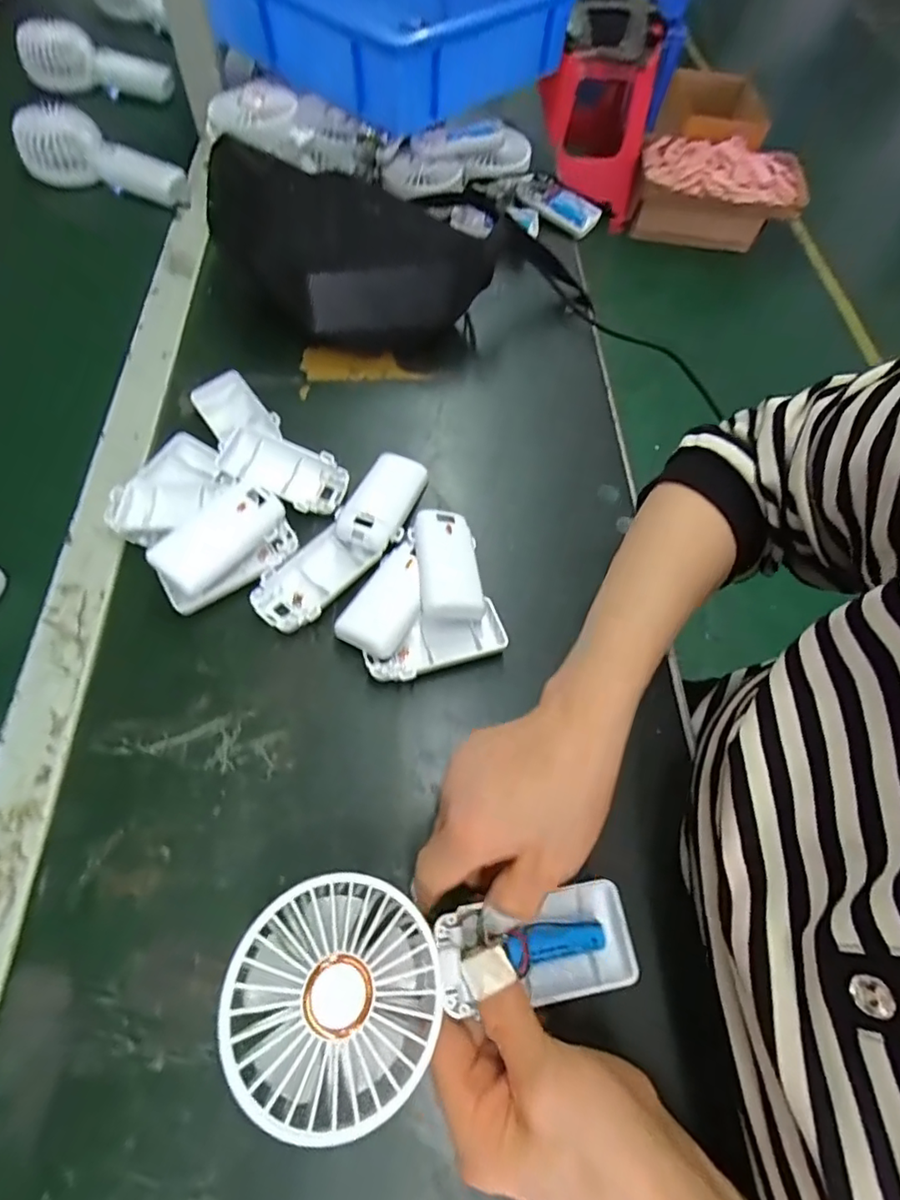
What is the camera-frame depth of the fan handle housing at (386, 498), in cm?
41.7
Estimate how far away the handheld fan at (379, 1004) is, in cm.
24.4
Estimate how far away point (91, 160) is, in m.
0.589
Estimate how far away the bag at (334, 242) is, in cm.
49.2
